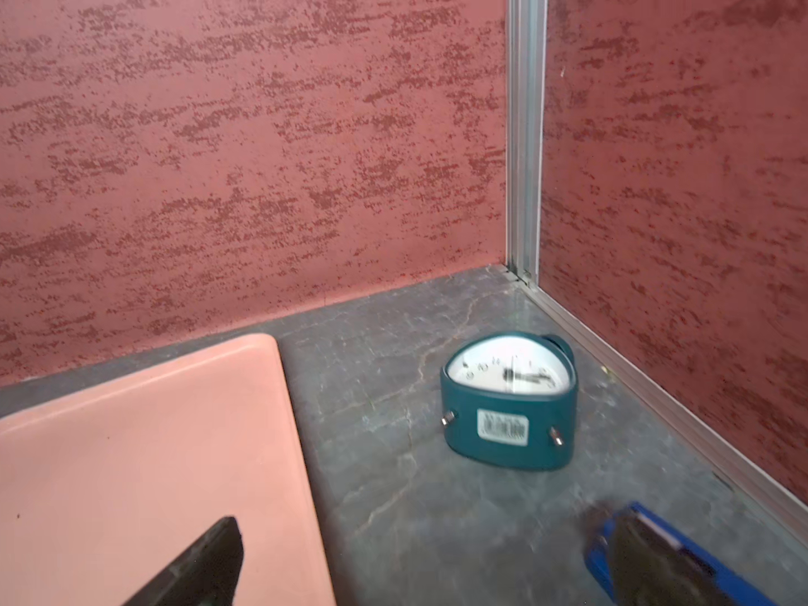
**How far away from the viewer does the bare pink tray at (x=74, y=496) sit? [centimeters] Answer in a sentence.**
Relative to the camera, the bare pink tray at (x=74, y=496) sits at a depth of 27.3 cm.

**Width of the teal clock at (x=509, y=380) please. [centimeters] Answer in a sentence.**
The breadth of the teal clock at (x=509, y=380) is about 8.0 cm.

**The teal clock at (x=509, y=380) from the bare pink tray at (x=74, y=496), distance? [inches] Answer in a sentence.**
The vector from the teal clock at (x=509, y=380) to the bare pink tray at (x=74, y=496) has a length of 12.6 in.

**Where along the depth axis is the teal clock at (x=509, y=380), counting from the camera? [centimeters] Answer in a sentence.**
From where the picture was taken, the teal clock at (x=509, y=380) is about 23.8 cm away.

